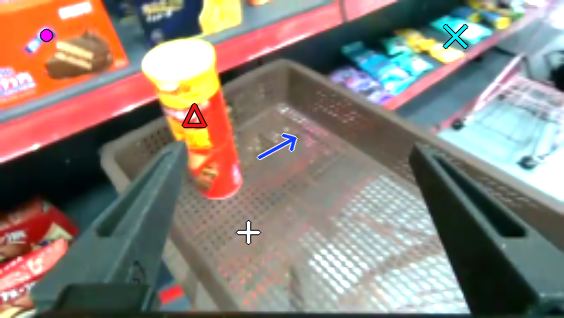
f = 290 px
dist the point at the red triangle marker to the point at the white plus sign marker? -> Close to 18.3 cm.
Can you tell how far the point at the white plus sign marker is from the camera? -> It's about 40.8 cm away.
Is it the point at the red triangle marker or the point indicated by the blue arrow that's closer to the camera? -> Closer: the point at the red triangle marker
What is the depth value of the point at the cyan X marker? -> 126.1 cm, roughly.
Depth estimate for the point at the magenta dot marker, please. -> Maybe 33.9 cm.
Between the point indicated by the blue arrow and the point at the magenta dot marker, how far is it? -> My estimate is 37.0 cm.
